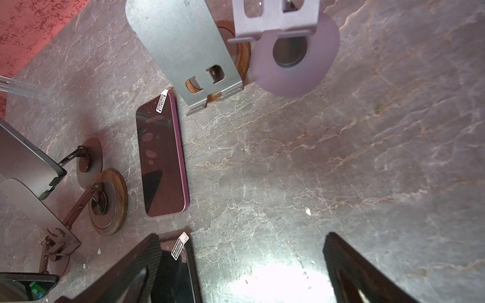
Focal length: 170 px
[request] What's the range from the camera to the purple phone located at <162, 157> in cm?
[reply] around 22.1 cm
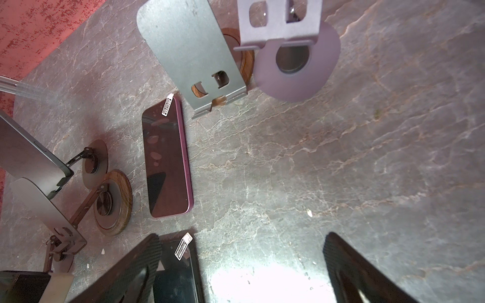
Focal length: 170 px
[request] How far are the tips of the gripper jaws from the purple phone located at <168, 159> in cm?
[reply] around 16.5 cm
